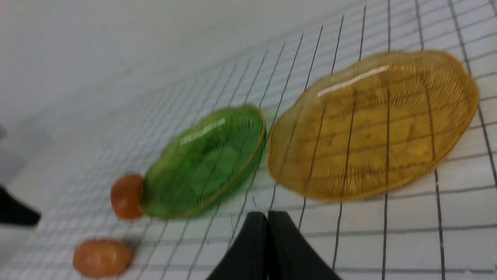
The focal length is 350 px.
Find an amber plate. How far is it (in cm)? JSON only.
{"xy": [372, 124], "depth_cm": 44.5}
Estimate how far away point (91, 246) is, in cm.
49.8
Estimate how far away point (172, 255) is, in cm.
48.1
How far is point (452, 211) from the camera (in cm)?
31.4
